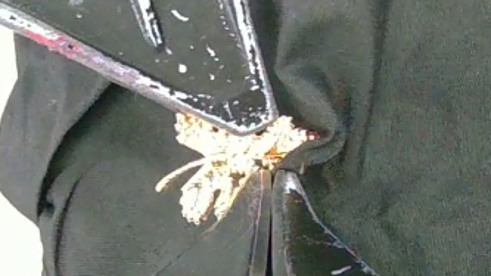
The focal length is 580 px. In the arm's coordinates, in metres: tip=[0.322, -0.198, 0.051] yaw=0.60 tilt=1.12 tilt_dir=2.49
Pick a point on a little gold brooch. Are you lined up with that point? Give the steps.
Little gold brooch: at (217, 164)
Spot straight below the gripper: (322, 189)
Offset right in the picture ≈ -0.009 m
Offset up in the picture ≈ 0.005 m
Picture right, in the arm's axes = (cos(yaw), sin(yaw)) = (cos(0.60), sin(0.60)) = (0.825, 0.565)
Picture up, in the arm's axes = (-sin(yaw), cos(yaw)) = (-0.565, 0.825)
Move = offset right × picture right + offset up × picture up = -0.009 × (0.825, 0.565) + 0.005 × (-0.565, 0.825) = (-0.010, -0.001) m
Target = tip + move = (0.322, -0.198) + (-0.010, -0.001) = (0.312, -0.199) m
Length of the move = √((-0.010)² + (-0.001)²) = 0.010 m
Lined up (within 0.02 m)? 0.010 < 0.02, so yes
